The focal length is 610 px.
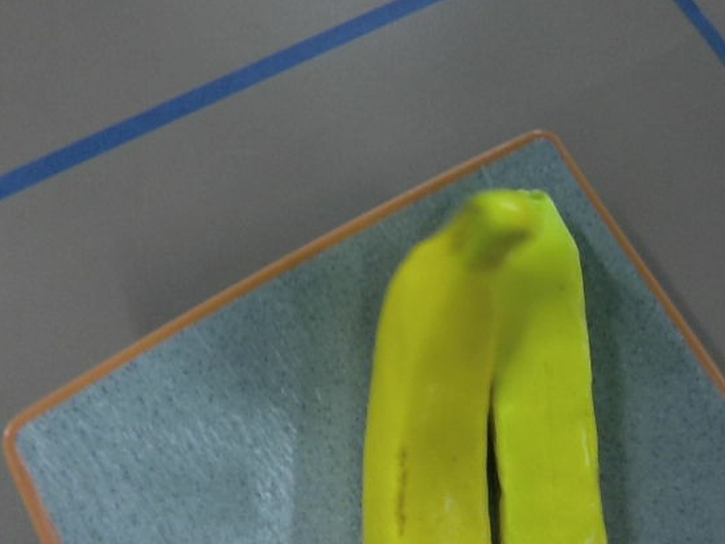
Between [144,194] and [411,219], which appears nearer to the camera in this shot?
[411,219]

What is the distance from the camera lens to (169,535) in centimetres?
18.6

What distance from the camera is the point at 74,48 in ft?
0.911

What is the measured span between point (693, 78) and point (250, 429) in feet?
0.941

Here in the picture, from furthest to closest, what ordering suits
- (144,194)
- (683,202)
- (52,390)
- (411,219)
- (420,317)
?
(683,202) → (144,194) → (52,390) → (411,219) → (420,317)

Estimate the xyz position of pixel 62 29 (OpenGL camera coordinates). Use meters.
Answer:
(-0.138, 0.112, -0.279)

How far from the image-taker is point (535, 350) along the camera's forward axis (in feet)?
0.655

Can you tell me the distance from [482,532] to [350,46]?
0.222m

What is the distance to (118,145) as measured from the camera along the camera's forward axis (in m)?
0.270

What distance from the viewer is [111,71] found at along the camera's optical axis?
0.910ft

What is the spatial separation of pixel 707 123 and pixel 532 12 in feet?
0.348

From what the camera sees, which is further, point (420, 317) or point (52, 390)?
point (52, 390)

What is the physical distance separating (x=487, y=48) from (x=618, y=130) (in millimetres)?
77

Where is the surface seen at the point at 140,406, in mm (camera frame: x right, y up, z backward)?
(-69, -42, -190)

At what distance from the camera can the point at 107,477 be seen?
18.5cm

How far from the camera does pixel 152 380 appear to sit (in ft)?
0.631

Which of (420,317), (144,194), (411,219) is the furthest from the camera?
(144,194)

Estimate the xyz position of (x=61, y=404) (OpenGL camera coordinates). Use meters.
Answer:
(-0.091, -0.040, -0.185)

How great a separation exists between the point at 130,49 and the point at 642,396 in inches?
10.33

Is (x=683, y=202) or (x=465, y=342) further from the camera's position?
(x=683, y=202)

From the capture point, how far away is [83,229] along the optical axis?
10.20 inches

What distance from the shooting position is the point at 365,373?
208mm

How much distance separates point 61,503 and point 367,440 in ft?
0.307
